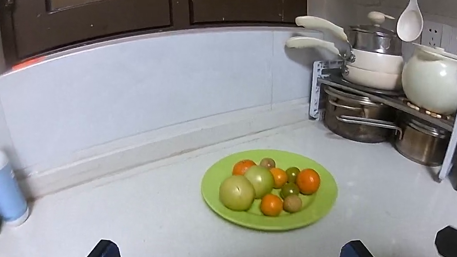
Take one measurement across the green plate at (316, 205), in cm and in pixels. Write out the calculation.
Physical size ~ 21.7 cm
Opposite edges: (201, 184), (336, 196)
Size in the image = sqrt((336 - 201)**2 + (196 - 184)**2) = 136 px
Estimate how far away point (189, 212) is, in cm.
40.0
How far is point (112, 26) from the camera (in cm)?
44.5
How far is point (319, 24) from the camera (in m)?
0.52
